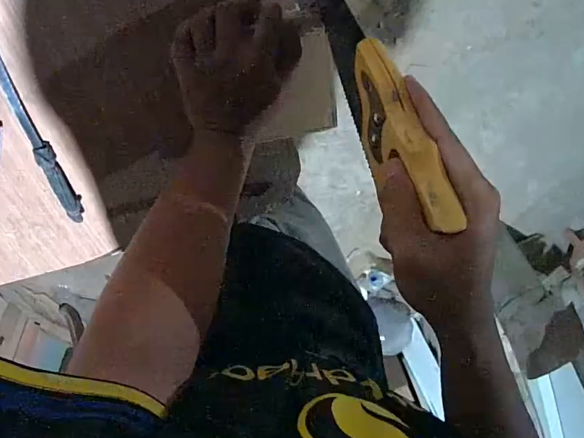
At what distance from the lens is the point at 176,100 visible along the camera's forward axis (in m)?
0.389

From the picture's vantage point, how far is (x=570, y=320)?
169.5 centimetres

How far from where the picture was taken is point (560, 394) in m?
2.112

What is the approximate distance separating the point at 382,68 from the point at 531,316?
1.665 m

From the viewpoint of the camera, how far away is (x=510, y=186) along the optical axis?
1813 millimetres

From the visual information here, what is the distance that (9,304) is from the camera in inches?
61.08

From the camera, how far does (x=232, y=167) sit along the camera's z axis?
1.266 ft

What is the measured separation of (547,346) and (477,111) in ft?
3.416

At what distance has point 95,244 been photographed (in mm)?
533

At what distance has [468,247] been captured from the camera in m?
0.226

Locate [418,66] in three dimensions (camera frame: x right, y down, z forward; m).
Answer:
(0.409, -0.489, 1.271)

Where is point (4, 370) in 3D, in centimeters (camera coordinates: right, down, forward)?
(-15.4, 8.4, 18.1)

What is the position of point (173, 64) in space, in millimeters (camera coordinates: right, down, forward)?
(-110, -144, 368)

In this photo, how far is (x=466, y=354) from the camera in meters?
0.247
